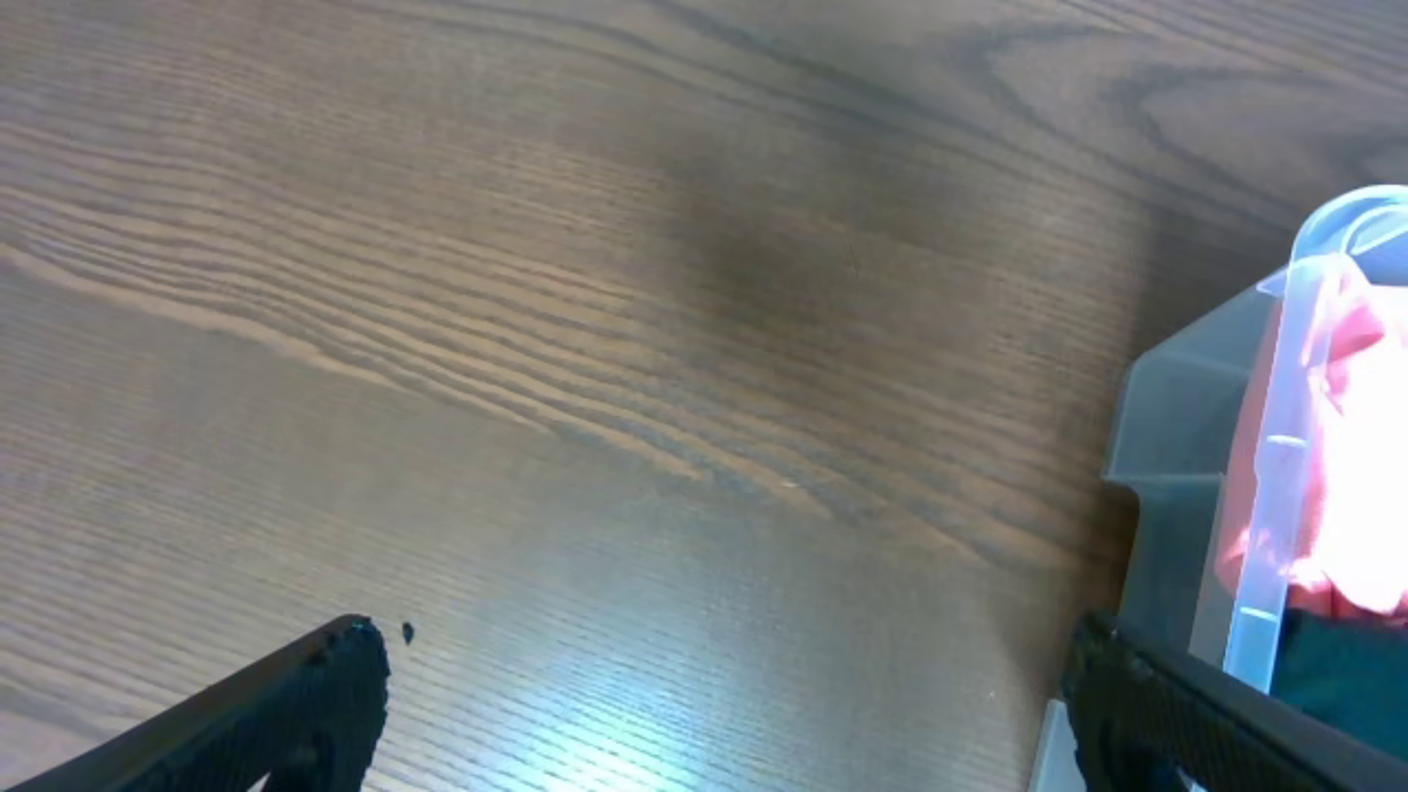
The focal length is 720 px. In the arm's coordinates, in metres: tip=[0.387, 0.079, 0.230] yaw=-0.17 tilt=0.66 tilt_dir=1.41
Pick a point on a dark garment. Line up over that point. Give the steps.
Dark garment: pixel (1343, 661)
Going straight down, the gripper lands at: (705, 573)
Gap right in the image ≈ 0.175 m
Gap up in the image ≈ -0.016 m
Image right, in the arm's axes = (cos(yaw), sin(yaw)) = (cos(-0.17), sin(-0.17)) = (0.986, -0.169)
Image up, in the arm's axes = (-sin(yaw), cos(yaw)) = (0.169, 0.986)
Move = gap right * image right + gap up * image up = 0.175 * (0.986, -0.169) + (-0.016) * (0.169, 0.986) = (0.170, -0.045) m
Goal = tip + move = (0.387, 0.079) + (0.170, -0.045) = (0.557, 0.034) m
Distance to move = sqrt(0.170^2 + (-0.045)^2) = 0.176 m
Lined up to begin with (within 0.02 m)? 0.176 >= 0.02, so no
